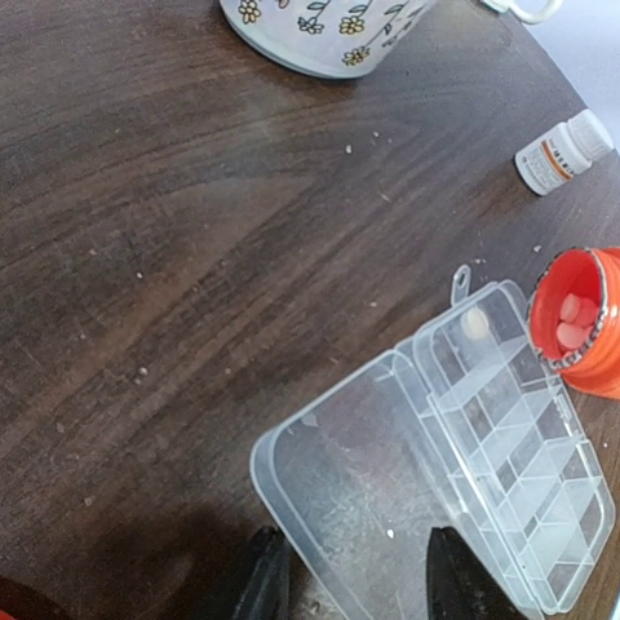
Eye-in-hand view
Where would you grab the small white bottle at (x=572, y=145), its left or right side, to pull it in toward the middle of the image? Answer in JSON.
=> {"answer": "left"}
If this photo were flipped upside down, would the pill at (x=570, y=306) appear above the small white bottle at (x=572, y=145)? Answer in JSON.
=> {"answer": "yes"}
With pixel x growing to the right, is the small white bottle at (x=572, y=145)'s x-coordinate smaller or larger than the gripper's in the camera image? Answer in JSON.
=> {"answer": "larger"}
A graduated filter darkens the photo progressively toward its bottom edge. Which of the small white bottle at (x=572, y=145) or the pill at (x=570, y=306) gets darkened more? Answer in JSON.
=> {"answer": "the pill"}
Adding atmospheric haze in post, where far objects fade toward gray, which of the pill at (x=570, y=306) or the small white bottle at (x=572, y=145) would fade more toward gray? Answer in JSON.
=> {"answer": "the small white bottle"}
